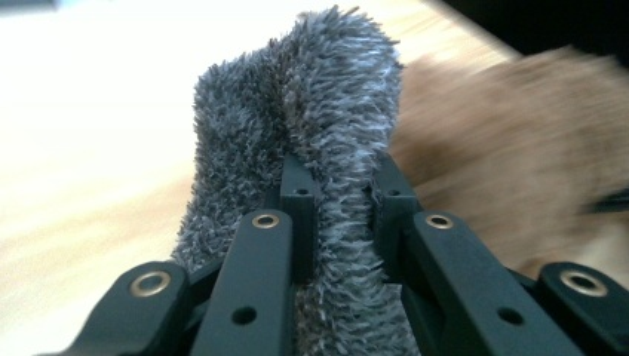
Roughly how far is the point at (376,321) from the point at (97,34) in the actual scene, in millimetres?
377 mm.
Compute the depth of the point at (484,306) in camera coordinates. [millimetres]
51 mm.
Locate a grey cloth with one point.
(297,111)
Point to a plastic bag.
Not in this picture.
